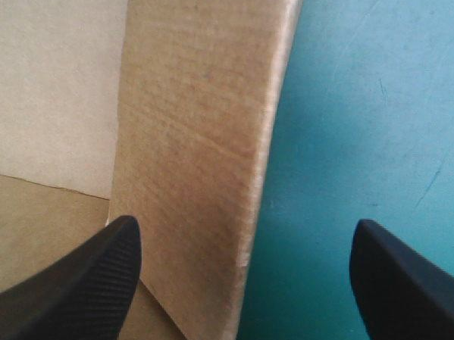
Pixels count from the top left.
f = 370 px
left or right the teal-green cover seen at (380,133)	right
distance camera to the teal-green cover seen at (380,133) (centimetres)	20.2
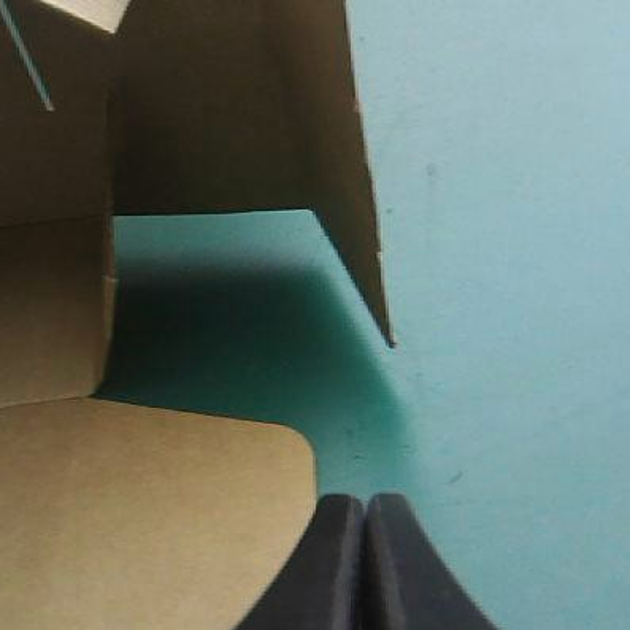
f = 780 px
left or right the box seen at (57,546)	left
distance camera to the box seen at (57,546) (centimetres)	28.2
